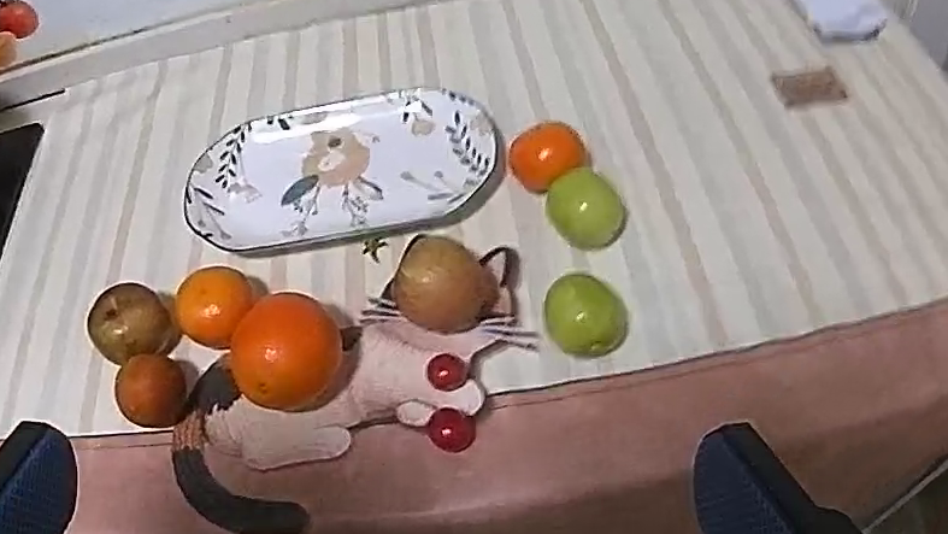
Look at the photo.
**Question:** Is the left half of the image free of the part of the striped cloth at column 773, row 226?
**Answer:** yes

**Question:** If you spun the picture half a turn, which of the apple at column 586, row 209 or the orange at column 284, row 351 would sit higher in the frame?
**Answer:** the orange

